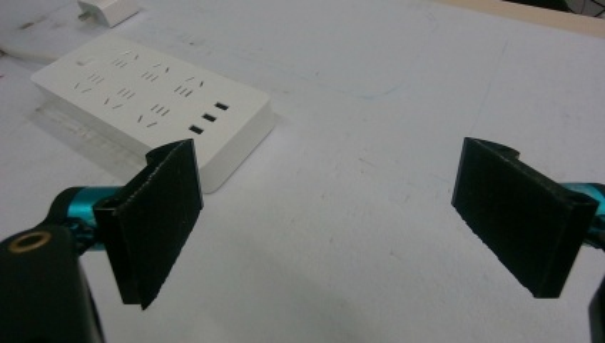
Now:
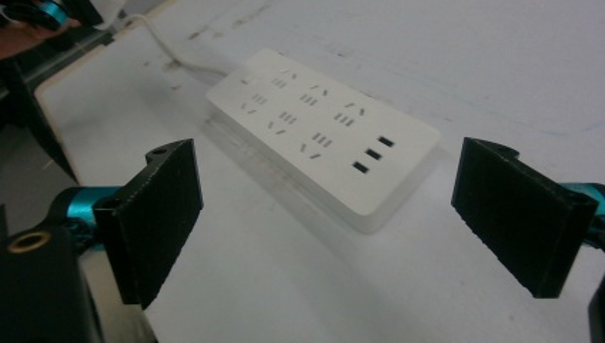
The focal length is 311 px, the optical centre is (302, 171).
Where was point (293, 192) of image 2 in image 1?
[135, 167]
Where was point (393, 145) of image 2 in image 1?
[227, 108]
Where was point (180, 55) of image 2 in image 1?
[6, 43]
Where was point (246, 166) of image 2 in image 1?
[83, 149]
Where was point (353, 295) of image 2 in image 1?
[193, 251]
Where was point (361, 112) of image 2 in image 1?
[201, 84]
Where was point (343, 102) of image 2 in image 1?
[184, 76]
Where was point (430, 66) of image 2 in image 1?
[272, 51]
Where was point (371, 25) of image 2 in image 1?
[222, 18]
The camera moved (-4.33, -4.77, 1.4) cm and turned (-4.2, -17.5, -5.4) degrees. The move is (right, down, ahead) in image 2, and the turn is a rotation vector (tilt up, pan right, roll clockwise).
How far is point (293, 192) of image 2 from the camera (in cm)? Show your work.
In image 1: (135, 167)
Lens distortion: small
Without the rotation = (135, 167) rotated by (4.2, 17.5, 5.4) degrees = (244, 136)
Parallax in y = 136 − 192 = -56 px
Pixels from centre = 136 − 171 = -35 px
Depth = (focal length × move down − pixels from centre × move ahead) ÷ parallax = (311 × (-4.77) − (-35) × 1.4) ÷ (-56) = (-1483.47 − (-49)) ÷ (-56) = -1434.47 ÷ (-56) = 25.6 cm
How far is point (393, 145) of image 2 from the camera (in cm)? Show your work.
In image 1: (227, 108)
Lens distortion: small
Without the rotation = (227, 108) rotated by (4.2, 17.5, 5.4) degrees = (330, 83)
Parallax in x = 330 − 393 = -63 px
Pixels from centre = 330 − 302 = 28 px
Depth = (focal length × move right − pixels from centre × move ahead) ÷ parallax = (311 × (-4.33) − 28 × 1.4) ÷ (-63) = (-1346.63 − 39.2) ÷ (-63) = -1385.83 ÷ (-63) = 22.0 cm
